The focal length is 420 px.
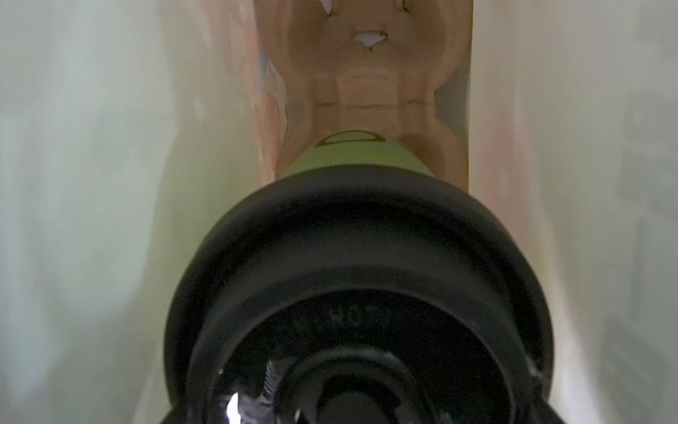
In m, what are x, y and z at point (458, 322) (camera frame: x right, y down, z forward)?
(0.023, 0.019, 0.080)

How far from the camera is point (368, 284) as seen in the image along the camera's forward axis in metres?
0.08

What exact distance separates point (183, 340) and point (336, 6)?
18.2 cm

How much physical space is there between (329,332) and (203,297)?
0.03 meters

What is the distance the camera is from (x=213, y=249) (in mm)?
92

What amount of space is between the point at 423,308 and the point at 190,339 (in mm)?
50

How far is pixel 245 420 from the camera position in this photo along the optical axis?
8.5cm

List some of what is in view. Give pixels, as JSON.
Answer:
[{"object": "green takeout cup", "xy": [353, 159]}]

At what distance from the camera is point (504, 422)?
82 mm

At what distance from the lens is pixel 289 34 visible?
0.20m

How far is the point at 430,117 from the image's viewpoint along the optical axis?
214 millimetres

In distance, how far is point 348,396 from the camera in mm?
85

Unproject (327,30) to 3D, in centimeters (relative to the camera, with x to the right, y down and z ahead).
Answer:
(-0.6, -9.4, 22.1)

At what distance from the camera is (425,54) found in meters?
0.21

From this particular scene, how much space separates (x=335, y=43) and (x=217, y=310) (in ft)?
0.56
